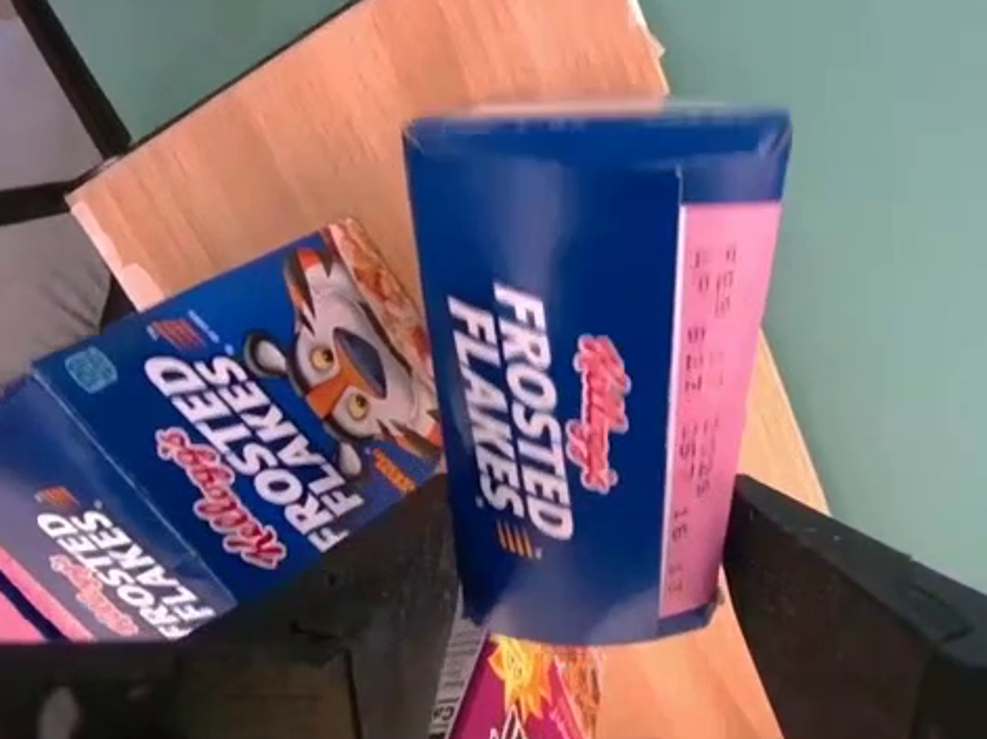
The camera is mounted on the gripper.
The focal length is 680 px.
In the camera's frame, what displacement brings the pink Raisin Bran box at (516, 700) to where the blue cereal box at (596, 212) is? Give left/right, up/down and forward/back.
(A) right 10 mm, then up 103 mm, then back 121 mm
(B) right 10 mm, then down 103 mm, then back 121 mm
A
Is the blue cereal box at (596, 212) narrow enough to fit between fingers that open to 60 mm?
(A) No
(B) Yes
B
